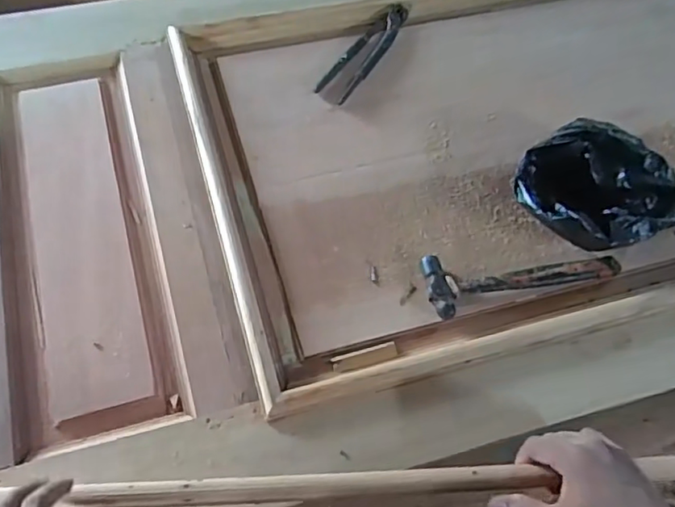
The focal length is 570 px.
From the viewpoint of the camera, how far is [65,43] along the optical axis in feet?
2.754

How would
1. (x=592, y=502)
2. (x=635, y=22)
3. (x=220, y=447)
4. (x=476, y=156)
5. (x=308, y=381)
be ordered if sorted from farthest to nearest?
(x=635, y=22) > (x=476, y=156) > (x=308, y=381) > (x=220, y=447) > (x=592, y=502)

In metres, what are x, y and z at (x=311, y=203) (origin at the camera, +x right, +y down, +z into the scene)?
(-0.036, -0.065, 0.729)

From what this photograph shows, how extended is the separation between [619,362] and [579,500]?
0.803 feet

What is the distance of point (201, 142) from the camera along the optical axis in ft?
2.468

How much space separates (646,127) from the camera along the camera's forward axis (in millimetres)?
893

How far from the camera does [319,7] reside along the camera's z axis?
915 millimetres

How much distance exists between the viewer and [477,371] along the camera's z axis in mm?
653

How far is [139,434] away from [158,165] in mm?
346

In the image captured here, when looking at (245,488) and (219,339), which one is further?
(219,339)

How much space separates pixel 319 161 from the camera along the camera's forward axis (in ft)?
2.503

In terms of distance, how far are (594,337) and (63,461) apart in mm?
612

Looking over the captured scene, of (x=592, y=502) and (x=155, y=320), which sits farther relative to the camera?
(x=155, y=320)

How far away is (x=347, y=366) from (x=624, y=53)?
2.263ft

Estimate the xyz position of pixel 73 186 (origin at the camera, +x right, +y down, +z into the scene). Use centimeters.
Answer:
(-35.0, -8.9, 72.8)

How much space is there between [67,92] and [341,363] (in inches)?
21.51

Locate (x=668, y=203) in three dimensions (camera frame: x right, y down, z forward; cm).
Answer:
(40.4, -6.1, 73.3)

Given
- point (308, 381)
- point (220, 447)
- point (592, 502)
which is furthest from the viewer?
point (308, 381)

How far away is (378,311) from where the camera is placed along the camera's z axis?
0.690 meters

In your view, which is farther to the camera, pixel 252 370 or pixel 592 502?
pixel 252 370

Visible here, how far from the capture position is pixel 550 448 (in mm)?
562

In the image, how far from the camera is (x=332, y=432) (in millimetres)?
605

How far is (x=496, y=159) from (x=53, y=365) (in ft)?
2.084
